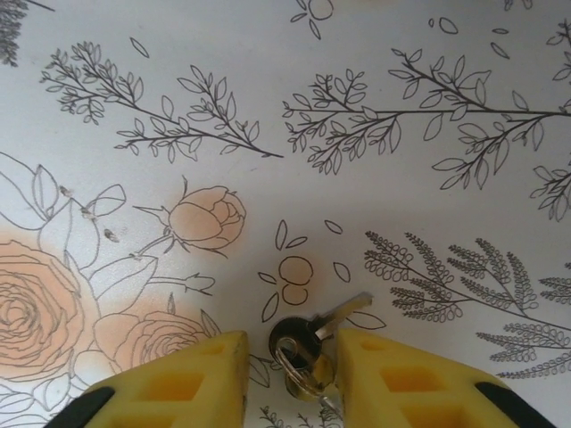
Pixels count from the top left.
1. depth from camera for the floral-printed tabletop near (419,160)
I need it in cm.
about 8.7 centimetres
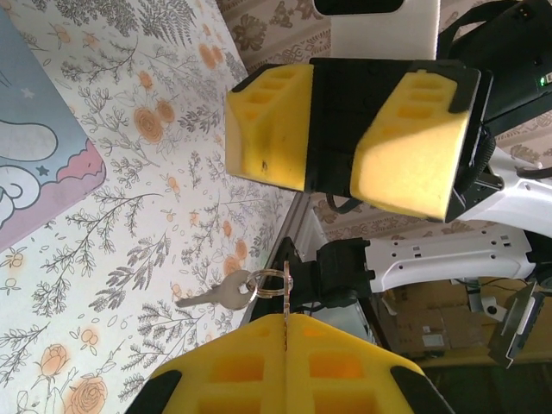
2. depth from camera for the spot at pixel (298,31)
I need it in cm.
about 63.6 centimetres
